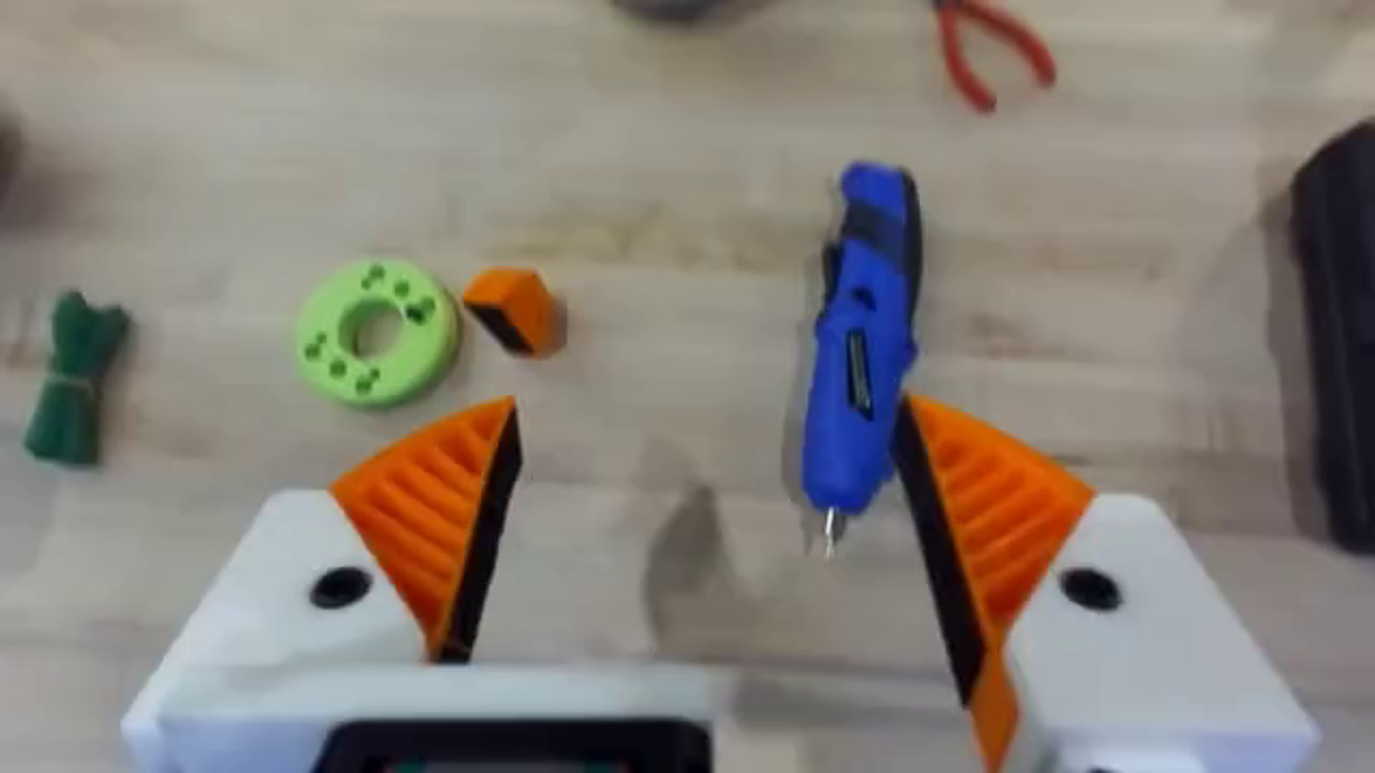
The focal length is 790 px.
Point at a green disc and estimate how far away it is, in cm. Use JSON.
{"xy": [374, 288], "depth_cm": 45.4}
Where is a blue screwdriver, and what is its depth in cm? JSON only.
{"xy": [871, 265], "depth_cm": 42.6}
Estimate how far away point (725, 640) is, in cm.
41.0
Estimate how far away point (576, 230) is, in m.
0.482
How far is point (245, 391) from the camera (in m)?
0.461
